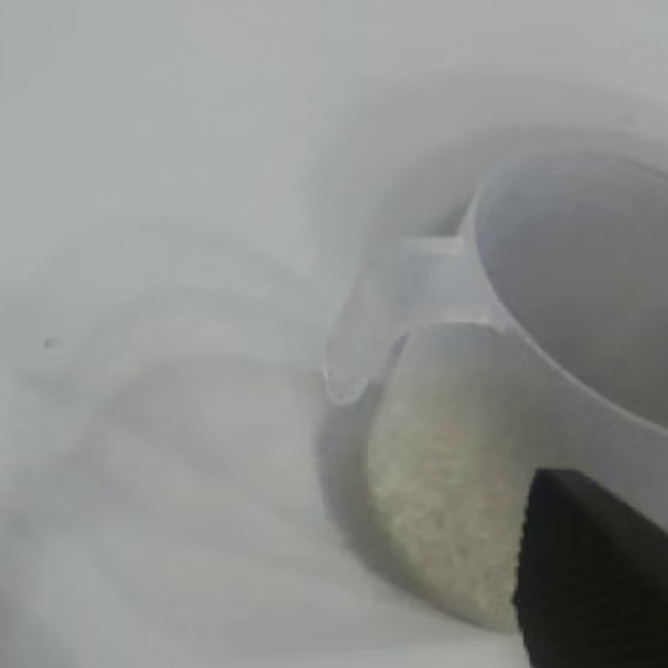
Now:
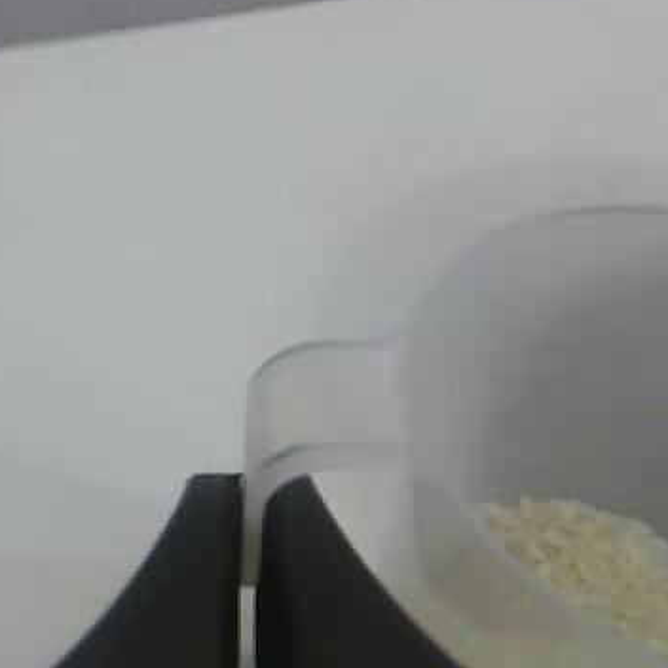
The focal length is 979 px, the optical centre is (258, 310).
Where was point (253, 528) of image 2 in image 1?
on the gripper
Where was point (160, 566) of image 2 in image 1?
on the gripper
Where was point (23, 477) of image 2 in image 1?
[60, 164]
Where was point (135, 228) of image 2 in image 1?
[204, 14]
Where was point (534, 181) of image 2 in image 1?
[564, 73]
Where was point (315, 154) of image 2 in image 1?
[379, 0]
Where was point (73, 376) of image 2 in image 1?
[119, 107]
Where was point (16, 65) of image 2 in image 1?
out of view
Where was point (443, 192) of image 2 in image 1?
[479, 60]
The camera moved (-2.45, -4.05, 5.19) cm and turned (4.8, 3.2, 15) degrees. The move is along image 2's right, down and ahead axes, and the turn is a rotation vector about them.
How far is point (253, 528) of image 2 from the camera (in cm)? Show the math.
Match in image 1: it moves with the camera, so can't triangulate
Depth by eye ≈ 10.7 cm
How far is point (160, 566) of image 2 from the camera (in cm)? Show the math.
Match in image 1: it moves with the camera, so can't triangulate
Depth by eye ≈ 9.5 cm
